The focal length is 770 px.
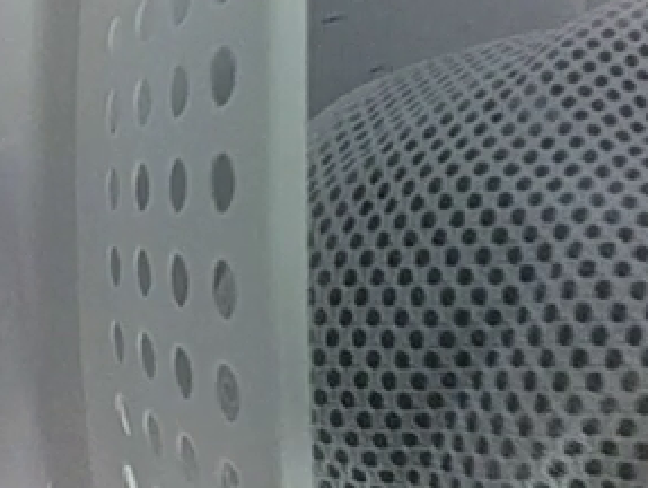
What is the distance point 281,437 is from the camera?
0.099m

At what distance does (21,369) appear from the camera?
0.159 m

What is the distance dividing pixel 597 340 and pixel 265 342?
0.050 m

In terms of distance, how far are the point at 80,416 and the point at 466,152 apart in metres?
0.102

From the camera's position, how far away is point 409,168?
14.0cm

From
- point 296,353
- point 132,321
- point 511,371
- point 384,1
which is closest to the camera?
point 296,353

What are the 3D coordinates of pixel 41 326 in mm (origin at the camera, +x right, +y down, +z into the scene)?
(-62, 19, 161)

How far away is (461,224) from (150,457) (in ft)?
0.232

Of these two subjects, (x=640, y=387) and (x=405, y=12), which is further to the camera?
(x=405, y=12)

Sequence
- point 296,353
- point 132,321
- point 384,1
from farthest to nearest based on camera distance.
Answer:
1. point 384,1
2. point 132,321
3. point 296,353

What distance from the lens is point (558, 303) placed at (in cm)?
11.6

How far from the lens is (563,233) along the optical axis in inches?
4.73

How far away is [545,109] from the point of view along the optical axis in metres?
0.133

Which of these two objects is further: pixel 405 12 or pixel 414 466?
pixel 405 12

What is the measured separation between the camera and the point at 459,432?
0.123 meters

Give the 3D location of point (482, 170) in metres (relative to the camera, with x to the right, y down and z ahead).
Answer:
(0.028, -0.013, 0.133)

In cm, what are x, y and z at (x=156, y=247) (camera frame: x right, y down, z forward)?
(-2.8, 0.1, 12.9)

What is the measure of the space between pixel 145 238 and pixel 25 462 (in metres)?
0.067

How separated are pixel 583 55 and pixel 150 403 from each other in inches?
4.05

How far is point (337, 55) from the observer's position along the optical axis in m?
0.196

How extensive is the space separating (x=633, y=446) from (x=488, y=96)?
7.0cm

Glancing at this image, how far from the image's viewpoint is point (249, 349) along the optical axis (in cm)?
10.3

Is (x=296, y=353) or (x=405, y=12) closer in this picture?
(x=296, y=353)
